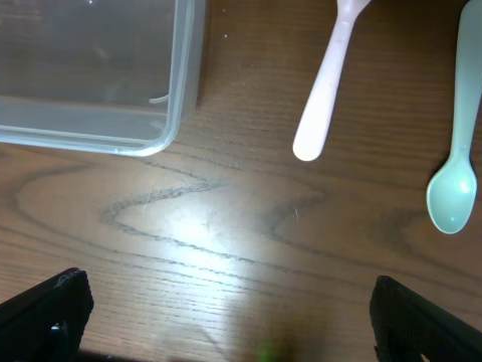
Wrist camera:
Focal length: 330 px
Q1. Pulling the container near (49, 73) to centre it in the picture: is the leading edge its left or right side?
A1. Right.

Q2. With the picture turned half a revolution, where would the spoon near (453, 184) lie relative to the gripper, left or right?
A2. Left.

